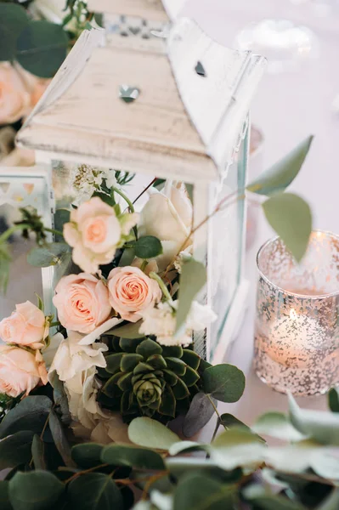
range the pink rose at (93,234) to the lit candle at (295,339): 25.7 cm.
the lantern roof at (148,105) to the white rose at (167,220) straight line: 11.2 cm.
nearest pick (the lit candle, the lantern roof): The lantern roof.
measured depth of the green leaf at (189,289): 71.5 cm.
